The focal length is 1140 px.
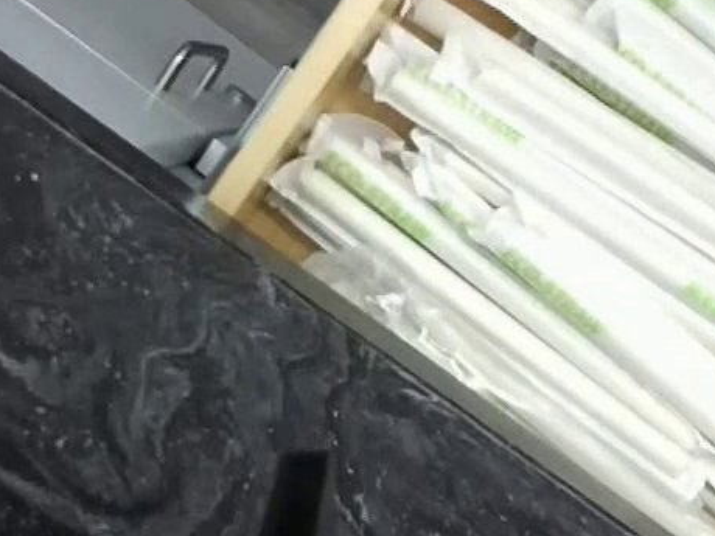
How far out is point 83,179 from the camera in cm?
38.8

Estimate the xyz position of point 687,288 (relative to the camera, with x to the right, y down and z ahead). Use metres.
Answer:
(0.144, 0.009, 0.491)

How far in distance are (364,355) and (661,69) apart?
7.69 inches

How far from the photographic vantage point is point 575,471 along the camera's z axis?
0.408 meters

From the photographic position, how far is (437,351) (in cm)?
49.1

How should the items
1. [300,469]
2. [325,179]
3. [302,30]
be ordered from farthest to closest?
[302,30], [325,179], [300,469]

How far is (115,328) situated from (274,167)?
0.107 meters

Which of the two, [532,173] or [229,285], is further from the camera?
[532,173]

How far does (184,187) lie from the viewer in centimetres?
40.2

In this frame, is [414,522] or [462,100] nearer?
[414,522]

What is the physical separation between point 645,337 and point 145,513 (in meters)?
0.228

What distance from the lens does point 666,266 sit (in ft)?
1.607

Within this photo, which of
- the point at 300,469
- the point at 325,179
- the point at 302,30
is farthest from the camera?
the point at 302,30

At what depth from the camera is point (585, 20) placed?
488 mm

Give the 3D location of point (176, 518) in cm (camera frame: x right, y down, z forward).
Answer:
(-6.4, 8.9, 40.1)

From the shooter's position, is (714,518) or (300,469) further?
(714,518)

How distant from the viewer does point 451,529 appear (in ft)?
1.293

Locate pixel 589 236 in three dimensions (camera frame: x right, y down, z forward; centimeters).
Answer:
(10.1, -1.3, 49.2)

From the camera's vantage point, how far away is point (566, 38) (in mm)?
486

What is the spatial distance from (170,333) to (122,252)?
31 millimetres

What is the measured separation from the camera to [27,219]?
391 mm

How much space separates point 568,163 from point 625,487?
5.62 inches

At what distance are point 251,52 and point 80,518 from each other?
72.4cm
